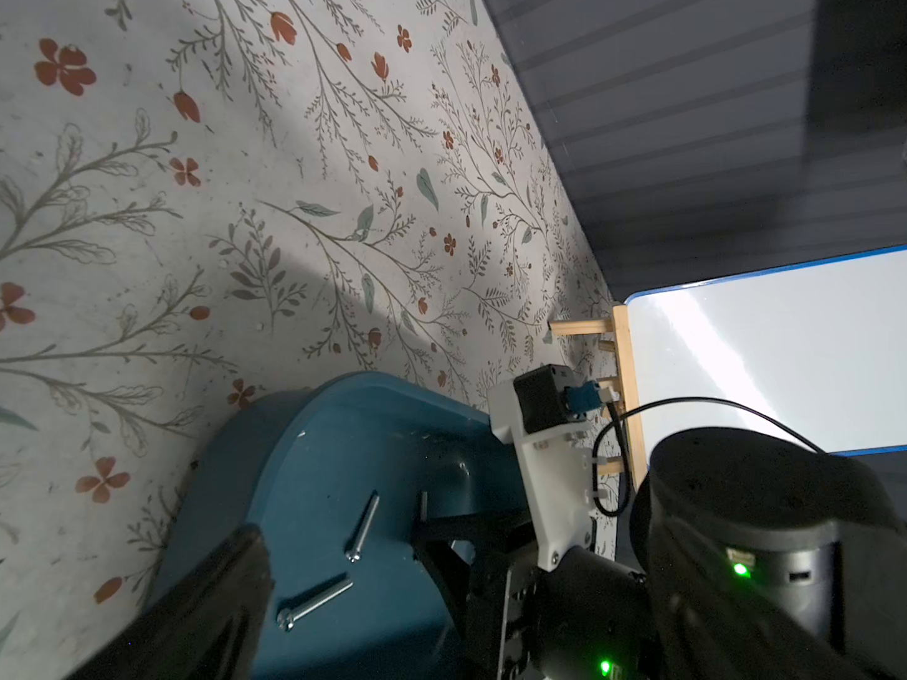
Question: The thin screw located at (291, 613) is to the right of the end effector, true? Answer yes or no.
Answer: no

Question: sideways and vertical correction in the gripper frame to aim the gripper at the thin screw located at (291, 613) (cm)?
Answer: 8 centimeters left, 12 centimeters down.

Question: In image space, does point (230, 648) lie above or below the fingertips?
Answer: Below.

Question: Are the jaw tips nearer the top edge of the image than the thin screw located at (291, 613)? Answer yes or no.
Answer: Yes.

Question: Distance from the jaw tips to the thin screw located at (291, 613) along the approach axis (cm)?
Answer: 5 centimeters.

